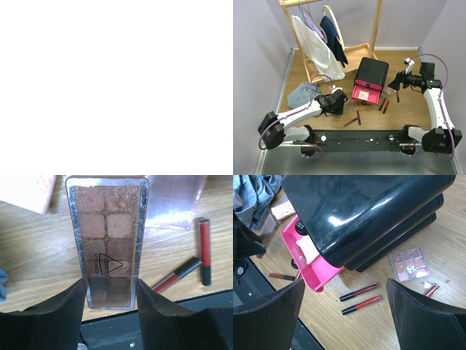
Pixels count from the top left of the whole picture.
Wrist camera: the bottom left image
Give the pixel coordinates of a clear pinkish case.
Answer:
[174,204]

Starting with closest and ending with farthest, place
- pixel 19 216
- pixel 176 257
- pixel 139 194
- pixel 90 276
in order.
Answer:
pixel 139 194, pixel 90 276, pixel 19 216, pixel 176 257

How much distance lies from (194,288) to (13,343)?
0.251 m

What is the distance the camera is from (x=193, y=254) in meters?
0.206

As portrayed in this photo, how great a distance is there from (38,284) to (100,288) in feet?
0.371

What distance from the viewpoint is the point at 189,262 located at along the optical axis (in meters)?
0.206

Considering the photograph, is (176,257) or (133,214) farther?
(176,257)

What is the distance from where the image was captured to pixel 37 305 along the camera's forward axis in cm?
8.2

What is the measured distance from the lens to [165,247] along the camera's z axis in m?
0.196

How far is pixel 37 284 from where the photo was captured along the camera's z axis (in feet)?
0.654

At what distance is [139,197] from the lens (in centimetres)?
8.8

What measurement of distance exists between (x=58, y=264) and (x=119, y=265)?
0.349 ft

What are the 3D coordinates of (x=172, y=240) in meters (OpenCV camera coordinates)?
(0.075, -0.032, 0.193)

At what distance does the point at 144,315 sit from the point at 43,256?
5.76 inches

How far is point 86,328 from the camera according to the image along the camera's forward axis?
25.1 cm

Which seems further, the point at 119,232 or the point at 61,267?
the point at 61,267

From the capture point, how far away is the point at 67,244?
0.179 m

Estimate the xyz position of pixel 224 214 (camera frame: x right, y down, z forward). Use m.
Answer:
(0.140, -0.065, 0.185)
